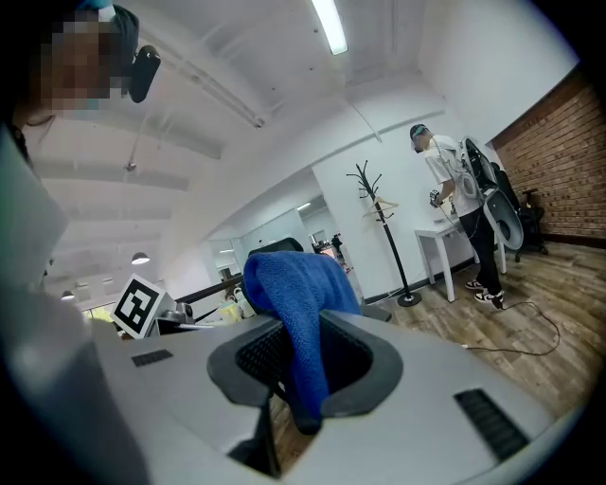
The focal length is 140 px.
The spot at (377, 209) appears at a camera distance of 1.54 m.
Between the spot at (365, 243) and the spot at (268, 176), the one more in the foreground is the spot at (365, 243).
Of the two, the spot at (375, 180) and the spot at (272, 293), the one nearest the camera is the spot at (272, 293).
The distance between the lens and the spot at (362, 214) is 1.81 m.
